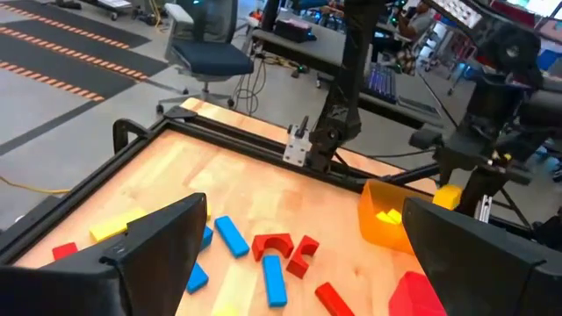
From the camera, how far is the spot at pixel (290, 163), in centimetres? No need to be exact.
Maybe 67 centimetres.

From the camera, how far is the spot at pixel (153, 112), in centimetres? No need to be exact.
Maybe 224 centimetres.

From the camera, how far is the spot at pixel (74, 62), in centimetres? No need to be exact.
Maybe 254 centimetres.

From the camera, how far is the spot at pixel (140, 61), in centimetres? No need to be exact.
Maybe 293 centimetres.

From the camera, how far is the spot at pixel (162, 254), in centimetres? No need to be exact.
Maybe 8 centimetres.

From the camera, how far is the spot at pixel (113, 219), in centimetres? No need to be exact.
Maybe 43 centimetres.

